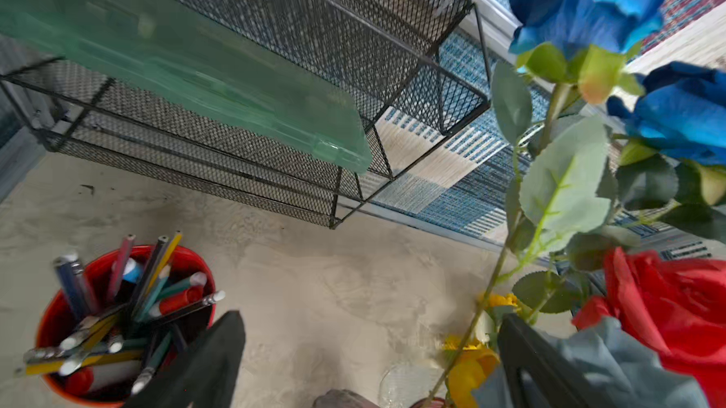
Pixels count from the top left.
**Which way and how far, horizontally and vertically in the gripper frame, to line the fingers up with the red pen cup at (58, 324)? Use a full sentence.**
To center the red pen cup at (58, 324) on the tool axis, the gripper moves 22.9 centimetres left and 9.1 centimetres down.

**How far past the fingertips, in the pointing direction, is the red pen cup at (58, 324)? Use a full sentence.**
Measured along the approach axis, the fingertips are short of the red pen cup at (58, 324) by 6.6 centimetres.

